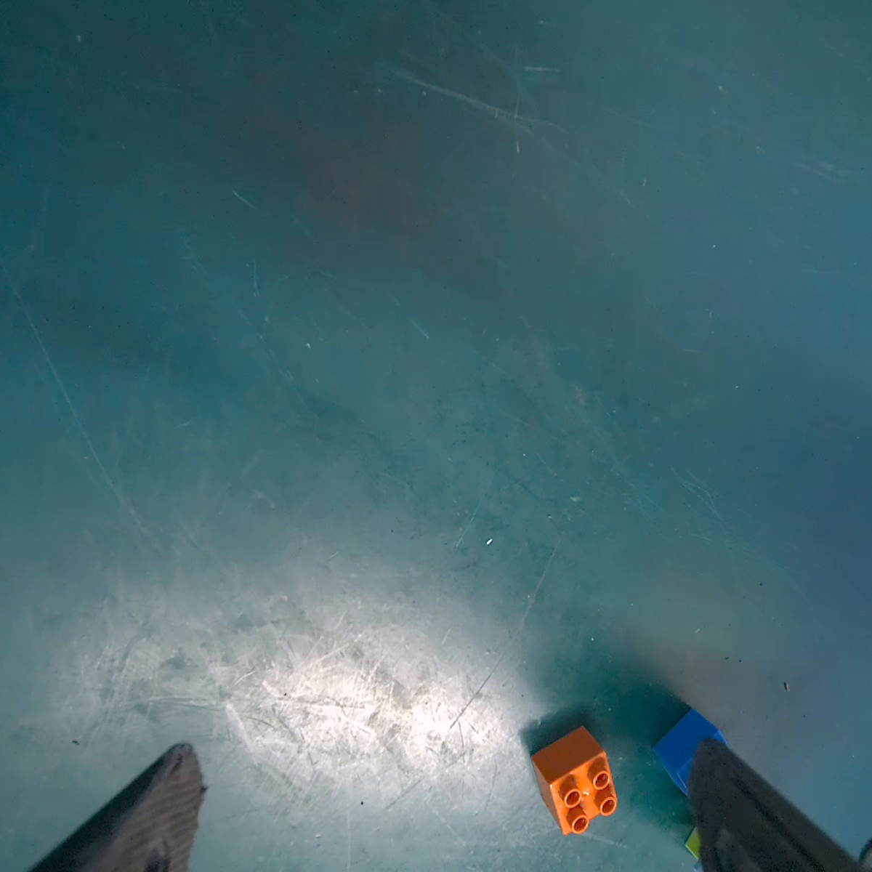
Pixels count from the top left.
Distance from the fingertips to the dark blue block: 0.23 meters.
Distance from the fingertips to the orange lego brick: 0.17 meters.
